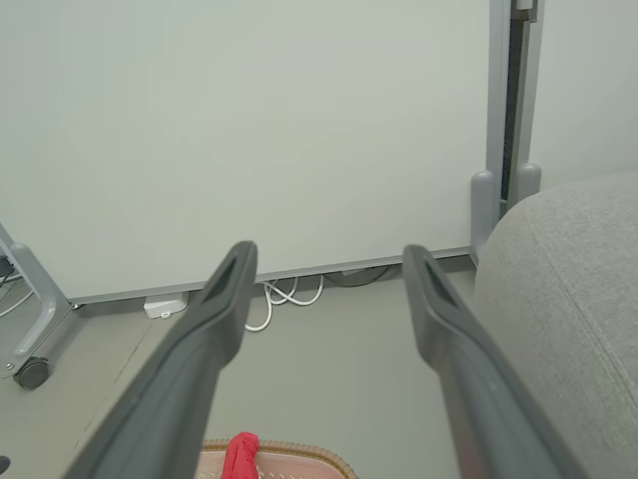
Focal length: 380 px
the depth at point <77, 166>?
682mm
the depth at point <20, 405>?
741mm
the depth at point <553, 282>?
287mm
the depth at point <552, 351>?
260mm
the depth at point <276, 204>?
705mm
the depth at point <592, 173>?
633mm
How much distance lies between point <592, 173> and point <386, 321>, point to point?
464mm
